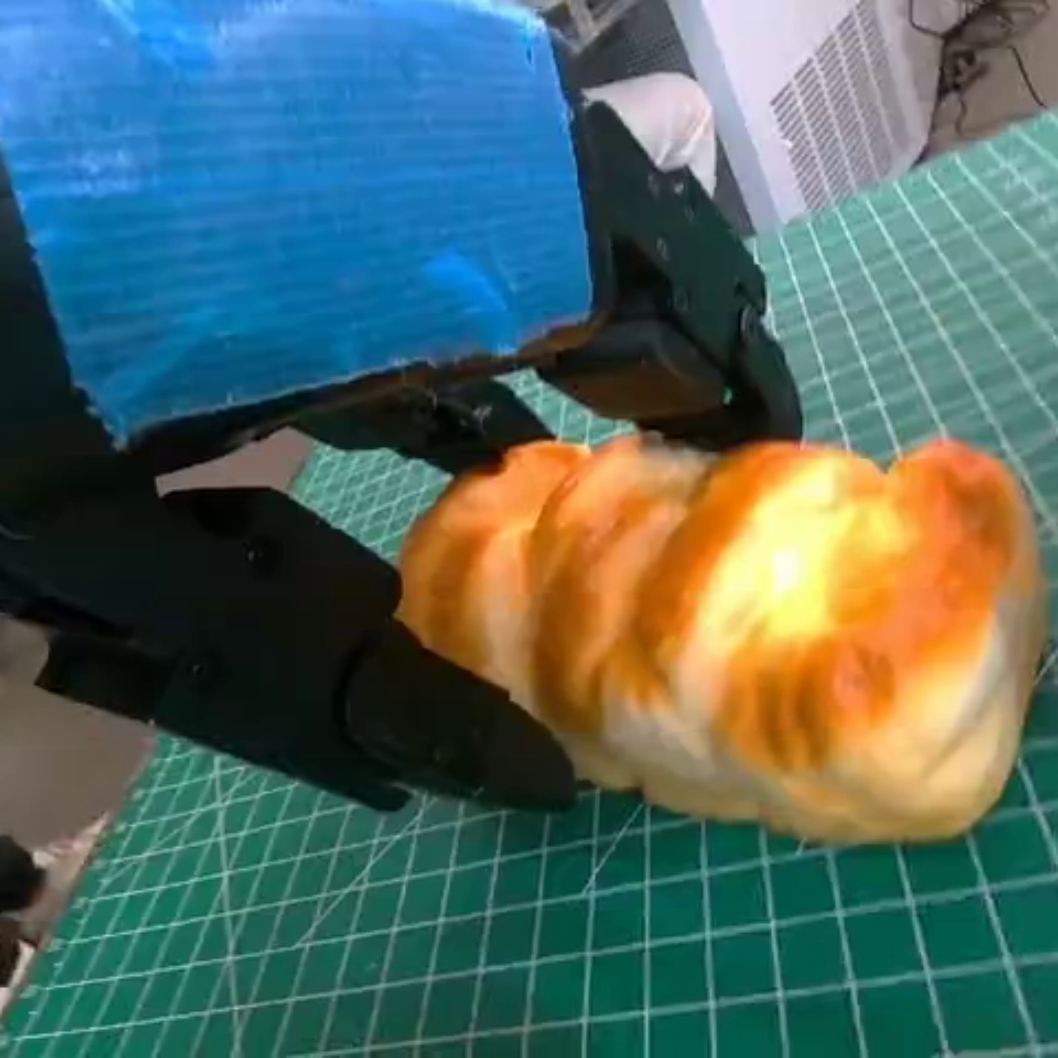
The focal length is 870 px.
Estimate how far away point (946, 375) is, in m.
0.201
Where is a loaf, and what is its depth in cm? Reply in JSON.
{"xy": [754, 627], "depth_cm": 12.3}
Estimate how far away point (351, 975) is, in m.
0.154
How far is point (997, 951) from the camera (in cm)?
11.0
